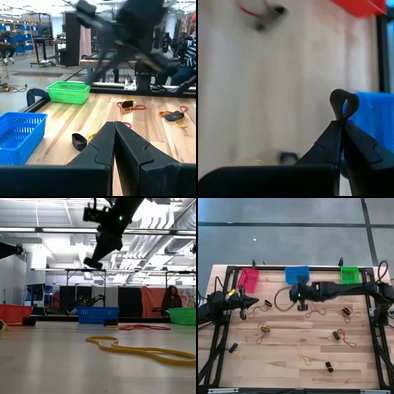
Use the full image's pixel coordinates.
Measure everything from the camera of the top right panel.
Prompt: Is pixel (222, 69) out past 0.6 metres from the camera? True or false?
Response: false

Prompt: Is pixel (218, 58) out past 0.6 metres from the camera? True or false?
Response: false

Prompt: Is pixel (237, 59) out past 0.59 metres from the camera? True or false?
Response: false

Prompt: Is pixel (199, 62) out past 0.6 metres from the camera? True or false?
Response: false

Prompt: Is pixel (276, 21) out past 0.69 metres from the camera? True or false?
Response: false

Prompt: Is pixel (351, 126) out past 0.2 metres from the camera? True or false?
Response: false

